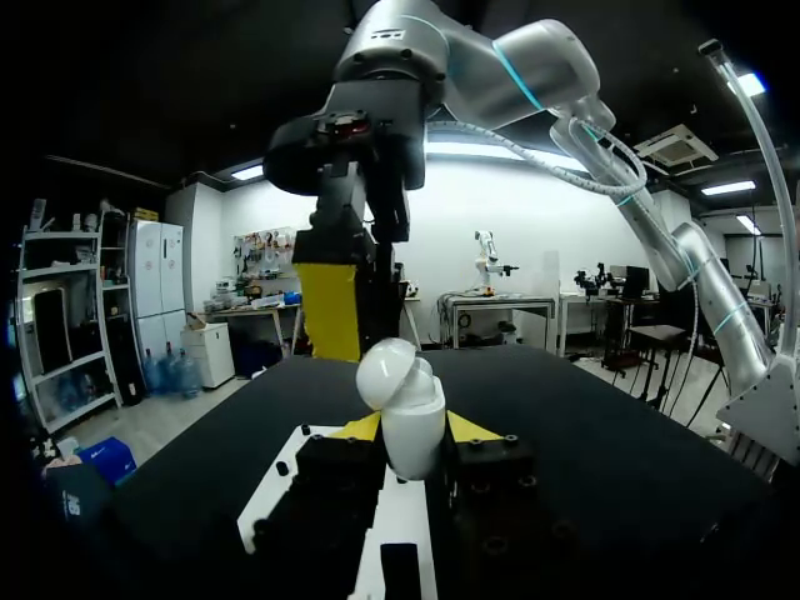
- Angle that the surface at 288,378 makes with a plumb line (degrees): 90
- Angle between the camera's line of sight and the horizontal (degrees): 5
